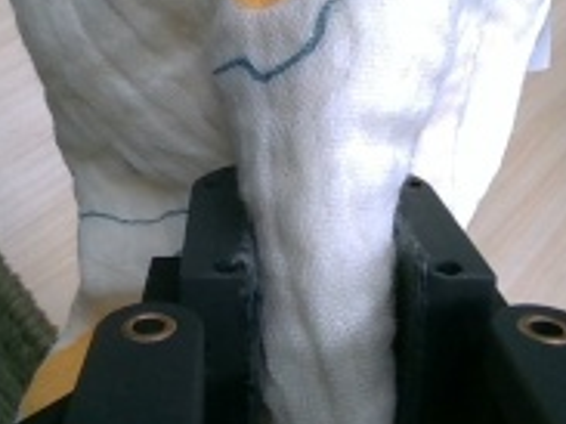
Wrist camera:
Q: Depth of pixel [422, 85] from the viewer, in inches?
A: 3.4 inches
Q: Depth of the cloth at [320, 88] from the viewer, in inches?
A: 3.2 inches
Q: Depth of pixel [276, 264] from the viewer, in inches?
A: 3.3 inches
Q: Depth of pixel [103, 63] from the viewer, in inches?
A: 4.0 inches
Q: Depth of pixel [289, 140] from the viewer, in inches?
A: 3.3 inches
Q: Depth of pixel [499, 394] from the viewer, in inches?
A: 2.8 inches
